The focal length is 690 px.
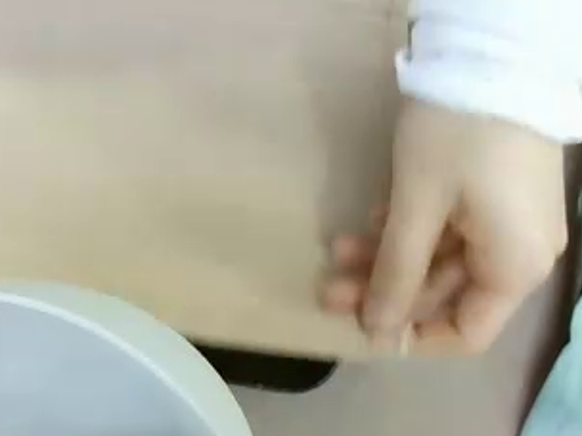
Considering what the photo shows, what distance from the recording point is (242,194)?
0.371 m

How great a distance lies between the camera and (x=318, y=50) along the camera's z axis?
38.6cm

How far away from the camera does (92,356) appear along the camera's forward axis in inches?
5.97

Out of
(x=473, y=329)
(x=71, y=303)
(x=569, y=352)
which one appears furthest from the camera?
(x=569, y=352)

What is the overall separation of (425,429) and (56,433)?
13.04 inches

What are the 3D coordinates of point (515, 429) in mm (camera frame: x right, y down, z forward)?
(157, 142, 447)

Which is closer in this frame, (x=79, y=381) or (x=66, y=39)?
(x=79, y=381)

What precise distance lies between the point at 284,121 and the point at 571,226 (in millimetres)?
204

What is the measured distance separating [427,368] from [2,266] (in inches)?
10.67

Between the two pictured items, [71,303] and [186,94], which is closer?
[71,303]

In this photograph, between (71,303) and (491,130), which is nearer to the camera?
(71,303)

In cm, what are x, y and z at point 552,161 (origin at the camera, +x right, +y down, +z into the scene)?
(10.6, -2.5, 26.9)

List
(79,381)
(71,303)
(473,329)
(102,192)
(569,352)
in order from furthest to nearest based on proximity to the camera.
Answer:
(569,352) > (102,192) > (473,329) > (79,381) > (71,303)

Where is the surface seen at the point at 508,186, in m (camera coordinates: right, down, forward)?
(0.084, -0.014, 0.262)

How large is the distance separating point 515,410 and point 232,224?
0.776ft

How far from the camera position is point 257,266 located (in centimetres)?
36.4

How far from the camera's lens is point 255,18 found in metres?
0.388

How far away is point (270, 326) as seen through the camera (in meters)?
0.358

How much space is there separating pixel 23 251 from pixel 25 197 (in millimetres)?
30

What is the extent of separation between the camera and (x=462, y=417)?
445 mm

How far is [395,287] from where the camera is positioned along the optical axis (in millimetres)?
284

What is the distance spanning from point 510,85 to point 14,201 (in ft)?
0.858

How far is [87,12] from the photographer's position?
0.383 meters
